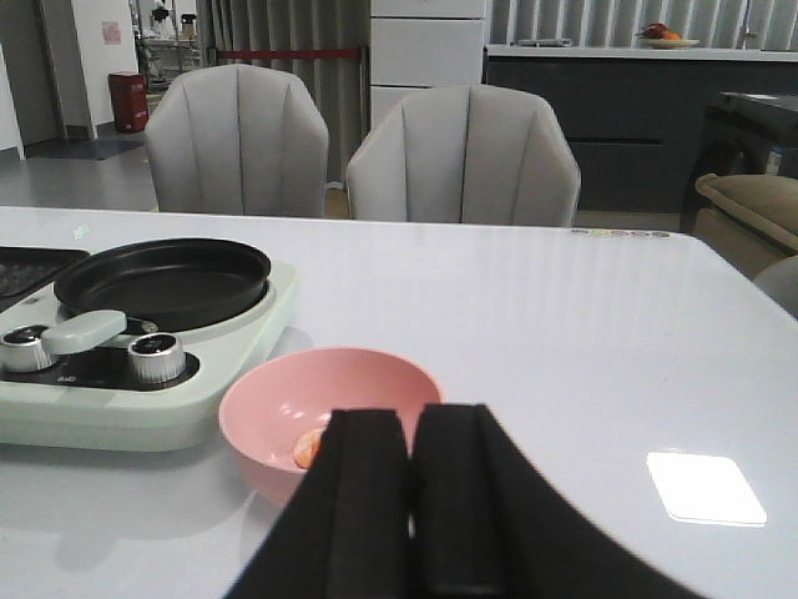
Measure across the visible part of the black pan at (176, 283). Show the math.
Real span ≈ 16.0 cm
Edges: (55, 285), (266, 285)
Span in pixels = 266 - 55 = 211 px
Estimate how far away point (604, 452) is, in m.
0.423
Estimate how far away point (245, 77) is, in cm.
176.6
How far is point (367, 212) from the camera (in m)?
1.290
